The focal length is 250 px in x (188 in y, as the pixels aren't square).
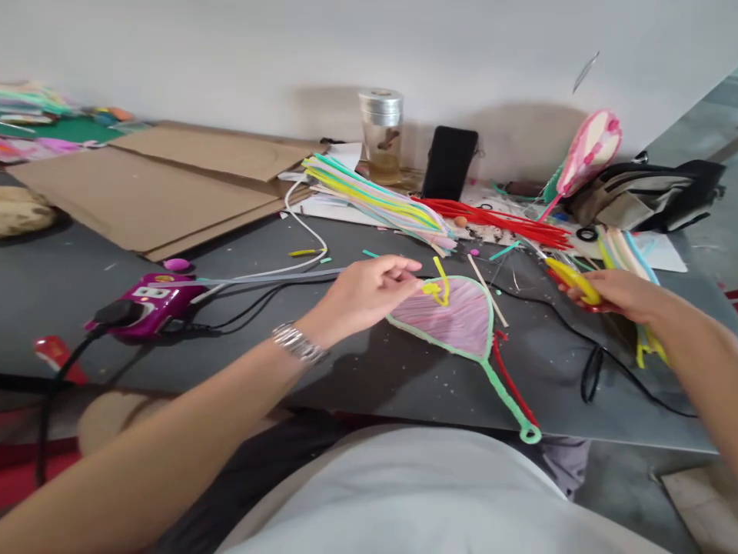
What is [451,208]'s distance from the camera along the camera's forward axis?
1.459ft

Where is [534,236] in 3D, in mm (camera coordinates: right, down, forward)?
(304, -100, 405)

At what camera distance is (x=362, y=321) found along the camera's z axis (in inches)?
8.98

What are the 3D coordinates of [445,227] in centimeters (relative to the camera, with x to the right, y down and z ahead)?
(12.4, -10.5, 38.3)

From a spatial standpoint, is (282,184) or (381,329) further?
(282,184)

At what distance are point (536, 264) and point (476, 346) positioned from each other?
22.6 cm

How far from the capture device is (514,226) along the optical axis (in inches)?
16.35

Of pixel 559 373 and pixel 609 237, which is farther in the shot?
pixel 609 237

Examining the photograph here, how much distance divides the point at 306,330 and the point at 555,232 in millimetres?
463

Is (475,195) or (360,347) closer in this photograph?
(360,347)

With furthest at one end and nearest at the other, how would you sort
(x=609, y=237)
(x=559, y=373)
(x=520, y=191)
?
(x=520, y=191) → (x=609, y=237) → (x=559, y=373)

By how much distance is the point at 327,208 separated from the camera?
0.48 m

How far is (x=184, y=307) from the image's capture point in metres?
0.38

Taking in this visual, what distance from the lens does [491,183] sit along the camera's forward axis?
50.5 cm

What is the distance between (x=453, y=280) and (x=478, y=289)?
1.63 inches

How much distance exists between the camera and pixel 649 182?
0.32 m

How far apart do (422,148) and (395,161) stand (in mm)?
67

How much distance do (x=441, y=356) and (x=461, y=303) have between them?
0.10 meters

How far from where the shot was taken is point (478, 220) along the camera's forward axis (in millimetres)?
435

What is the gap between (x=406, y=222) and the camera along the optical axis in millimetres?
408

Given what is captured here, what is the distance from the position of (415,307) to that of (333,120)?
1.758 ft

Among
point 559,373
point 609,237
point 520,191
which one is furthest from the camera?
point 520,191

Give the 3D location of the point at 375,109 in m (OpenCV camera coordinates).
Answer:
(0.014, -0.347, 0.397)
